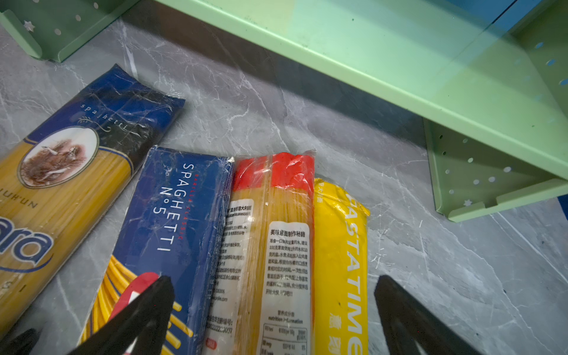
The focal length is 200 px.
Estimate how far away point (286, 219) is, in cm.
16.1
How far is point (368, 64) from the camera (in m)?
0.137
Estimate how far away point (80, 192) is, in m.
0.148
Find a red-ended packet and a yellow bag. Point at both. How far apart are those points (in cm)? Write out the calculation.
Red-ended packet: pixel (261, 312), depth ≈ 13.3 cm
Yellow bag: pixel (340, 240), depth ≈ 18.0 cm
Gap in the image plane ≈ 7.4 cm
Depth gap = 18.0 - 13.3 = 4.7 cm
Straight-line distance = √(gap in the image plane² + depth gap²) = √(7.4² + 4.7²) = 8.8 cm
